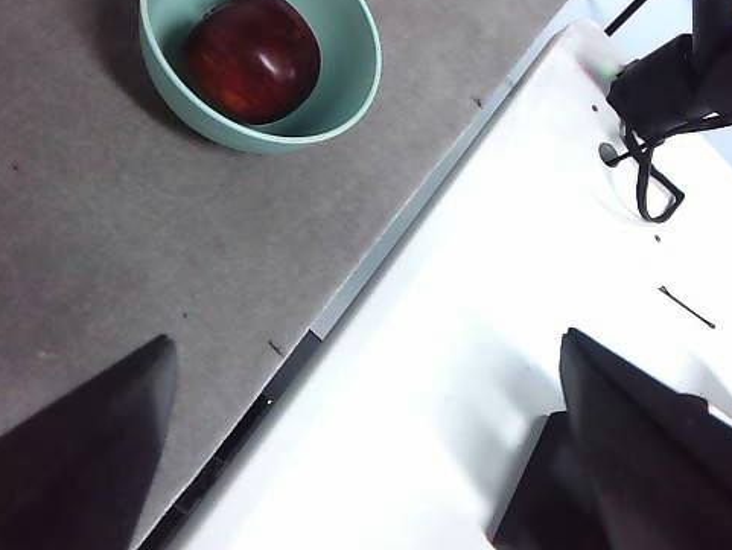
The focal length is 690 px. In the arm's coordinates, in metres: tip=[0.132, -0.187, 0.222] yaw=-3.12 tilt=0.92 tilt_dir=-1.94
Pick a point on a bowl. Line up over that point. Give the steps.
Bowl: pixel (337, 110)
Going straight down, the gripper lands at: (153, 459)
Offset right in the picture ≈ 0.062 m
Offset up in the picture ≈ 0.165 m
Picture right, in the arm's axes = (cos(yaw), sin(yaw)) = (cos(-3.12), sin(-3.12)) = (-1.000, -0.022)
Picture up, in the arm's axes = (-sin(yaw), cos(yaw)) = (0.022, -1.000)
Move = offset right · picture right + offset up · picture up = 0.062 · (-1.000, -0.022) + 0.165 · (0.022, -1.000) = (-0.058, -0.166) m
New position = tip + move = (0.132, -0.187) + (-0.058, -0.166) = (0.074, -0.353) m
Distance to move = √((-0.058)² + (-0.166)²) = 0.176 m
Already lined up (within 0.02 m)? 0.176 ≥ 0.02, so no
